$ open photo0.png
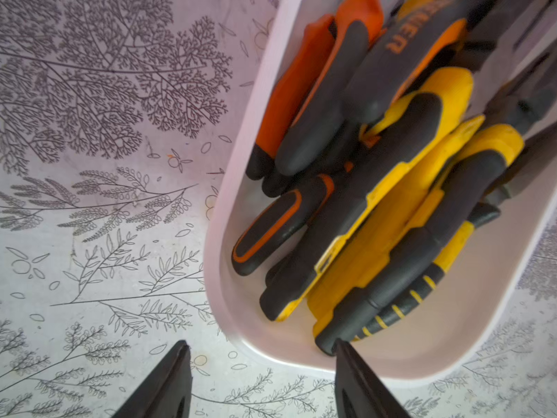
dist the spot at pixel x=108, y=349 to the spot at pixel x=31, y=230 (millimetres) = 78
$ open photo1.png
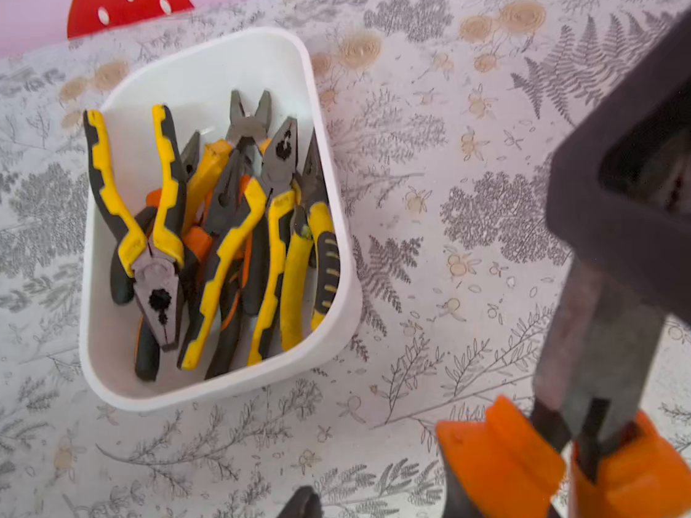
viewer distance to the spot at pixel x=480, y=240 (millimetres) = 261
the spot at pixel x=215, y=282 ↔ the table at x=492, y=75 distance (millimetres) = 242
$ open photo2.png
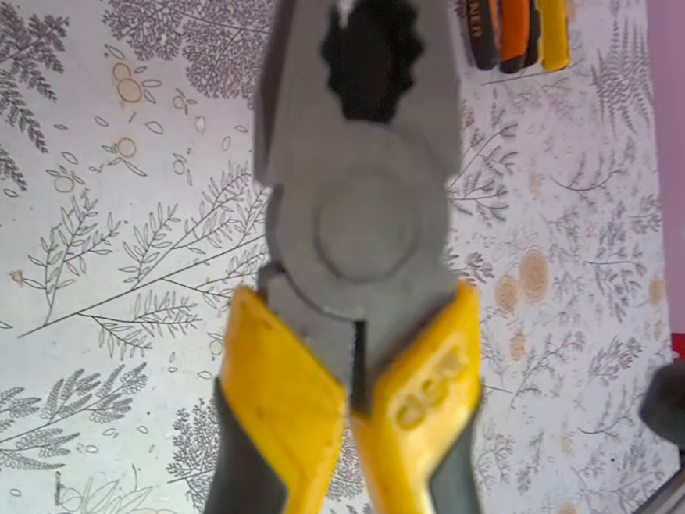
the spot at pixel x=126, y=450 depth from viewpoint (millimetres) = 204
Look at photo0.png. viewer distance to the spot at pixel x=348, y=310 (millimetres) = 106
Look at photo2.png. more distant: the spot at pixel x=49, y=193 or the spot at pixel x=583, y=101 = spot at pixel x=583, y=101
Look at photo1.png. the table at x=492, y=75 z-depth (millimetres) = 304
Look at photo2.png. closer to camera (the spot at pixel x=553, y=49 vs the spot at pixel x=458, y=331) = spot at pixel x=458, y=331
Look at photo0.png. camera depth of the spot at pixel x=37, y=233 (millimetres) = 119
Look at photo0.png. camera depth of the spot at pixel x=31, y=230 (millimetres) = 118
